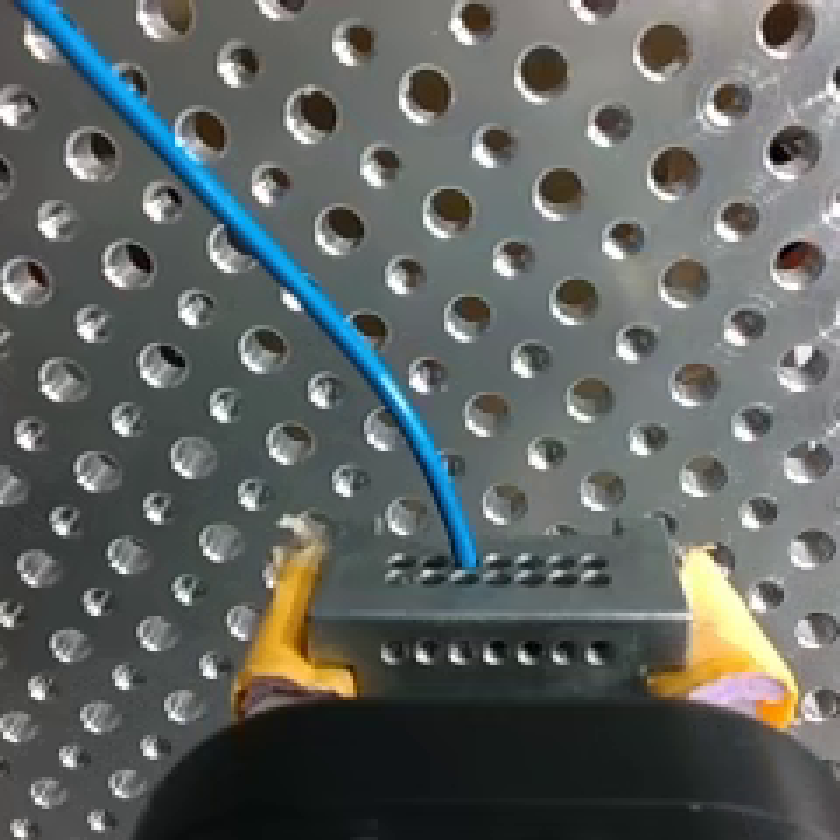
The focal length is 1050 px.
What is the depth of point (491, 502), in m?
0.22
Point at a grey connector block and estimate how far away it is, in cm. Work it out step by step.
Location: (554, 621)
Opposite edges: (313, 609), (687, 609)
Size in pixels = 687 - 313 = 374 px
Actual size ~ 4.2 cm
Depth = focal length * actual size / size in pixels = 1050 * 4.2 / 374 = 11.8 cm
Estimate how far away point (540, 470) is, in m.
0.21
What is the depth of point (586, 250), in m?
0.19
